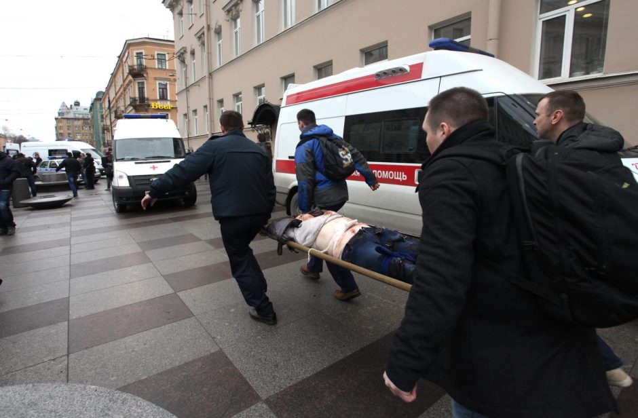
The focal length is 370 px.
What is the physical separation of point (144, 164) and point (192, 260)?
5030mm

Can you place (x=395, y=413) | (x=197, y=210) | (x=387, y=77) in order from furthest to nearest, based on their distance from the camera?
(x=197, y=210), (x=387, y=77), (x=395, y=413)

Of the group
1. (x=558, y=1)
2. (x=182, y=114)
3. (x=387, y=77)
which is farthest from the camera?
(x=182, y=114)

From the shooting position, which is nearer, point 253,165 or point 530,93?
point 253,165

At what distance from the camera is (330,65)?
39.5 feet

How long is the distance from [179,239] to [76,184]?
1029cm

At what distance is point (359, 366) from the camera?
2766mm

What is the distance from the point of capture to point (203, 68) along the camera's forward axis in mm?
21953

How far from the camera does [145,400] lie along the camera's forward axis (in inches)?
94.4

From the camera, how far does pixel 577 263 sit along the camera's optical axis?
3.53 ft

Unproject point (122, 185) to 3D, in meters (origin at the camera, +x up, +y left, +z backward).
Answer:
(0.58, 4.83, -9.09)

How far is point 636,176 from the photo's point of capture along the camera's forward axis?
3.01 meters

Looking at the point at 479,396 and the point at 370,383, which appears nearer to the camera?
the point at 479,396

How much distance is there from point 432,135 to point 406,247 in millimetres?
1300

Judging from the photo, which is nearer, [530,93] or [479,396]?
[479,396]

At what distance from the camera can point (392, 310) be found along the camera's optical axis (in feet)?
12.0

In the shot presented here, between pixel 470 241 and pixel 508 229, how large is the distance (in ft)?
0.46

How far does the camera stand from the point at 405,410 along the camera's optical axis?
2299mm

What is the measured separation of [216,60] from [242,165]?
64.1ft

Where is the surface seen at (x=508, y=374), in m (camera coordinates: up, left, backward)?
(-0.56, -0.64, -1.25)

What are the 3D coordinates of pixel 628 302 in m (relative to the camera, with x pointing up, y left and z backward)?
(-0.27, -0.90, -1.07)

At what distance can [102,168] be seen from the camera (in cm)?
2280

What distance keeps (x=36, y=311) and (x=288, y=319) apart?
8.72 ft
